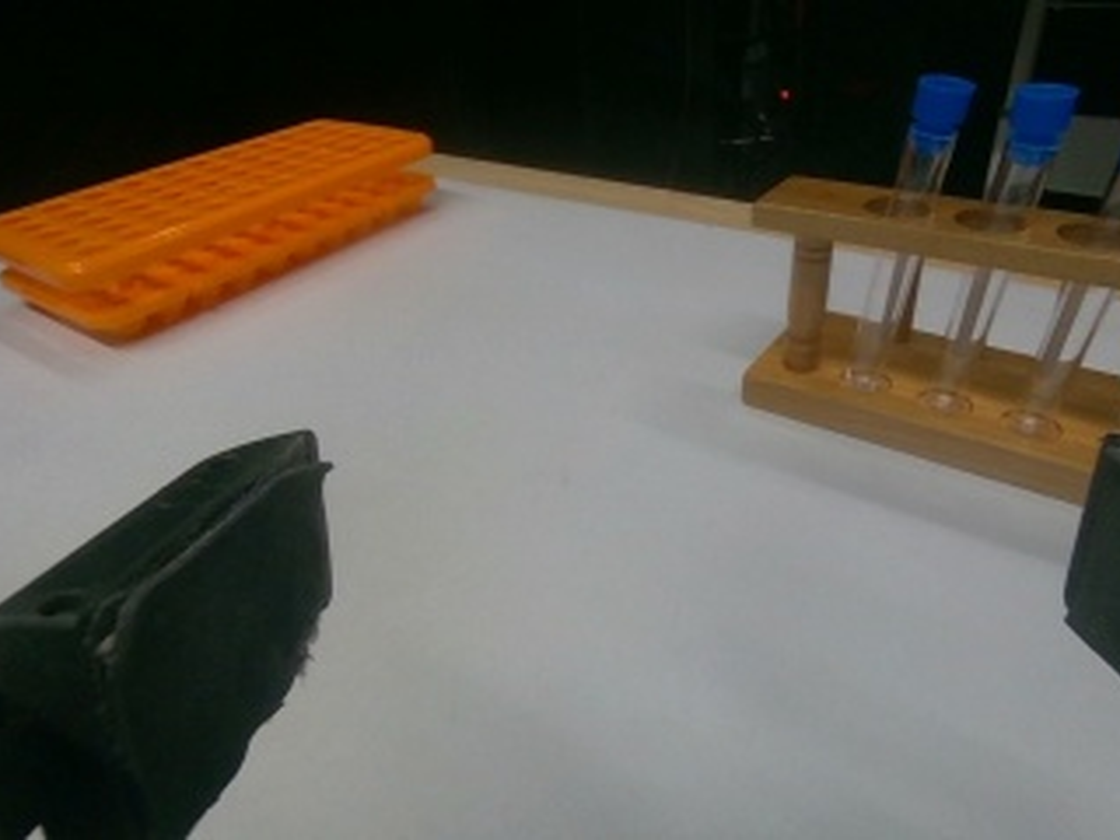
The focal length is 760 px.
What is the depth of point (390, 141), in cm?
50.6
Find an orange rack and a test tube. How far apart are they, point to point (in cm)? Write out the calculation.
Orange rack: at (131, 253), depth ≈ 37.5 cm
Test tube: at (943, 99), depth ≈ 22.5 cm
Gap in the image plane ≈ 33.9 cm
Depth gap = 37.5 - 22.5 = 15.0 cm
Straight-line distance = sqrt(gap in the image plane^2 + depth gap^2) = sqrt(33.9^2 + 15.0^2) = 37.1 cm
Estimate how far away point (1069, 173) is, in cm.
151.1
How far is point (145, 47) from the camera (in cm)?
106.0
